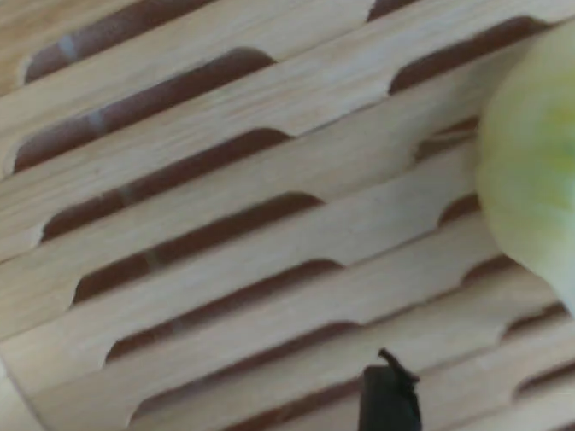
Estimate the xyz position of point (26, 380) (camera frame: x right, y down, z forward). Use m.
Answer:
(-0.056, 0.036, 0.166)

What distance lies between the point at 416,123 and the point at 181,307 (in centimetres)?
6.3

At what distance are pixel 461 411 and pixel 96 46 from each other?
0.366ft

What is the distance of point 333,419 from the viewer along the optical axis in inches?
6.90

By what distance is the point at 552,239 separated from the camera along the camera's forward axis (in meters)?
0.155

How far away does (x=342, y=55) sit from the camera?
0.508 ft

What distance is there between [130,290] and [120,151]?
1.18 inches

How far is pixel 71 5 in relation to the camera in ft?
0.496

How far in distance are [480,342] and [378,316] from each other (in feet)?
0.078

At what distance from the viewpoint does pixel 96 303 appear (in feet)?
0.540

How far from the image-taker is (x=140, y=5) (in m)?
0.153

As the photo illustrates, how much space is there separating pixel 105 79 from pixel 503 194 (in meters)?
0.083

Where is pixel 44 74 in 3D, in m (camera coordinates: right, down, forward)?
(-0.048, -0.028, 0.154)

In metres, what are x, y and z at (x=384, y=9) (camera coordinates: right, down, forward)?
(0.019, -0.041, 0.154)

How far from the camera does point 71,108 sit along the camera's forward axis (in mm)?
155

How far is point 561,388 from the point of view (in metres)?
0.175

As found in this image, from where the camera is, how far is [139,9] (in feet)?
0.502
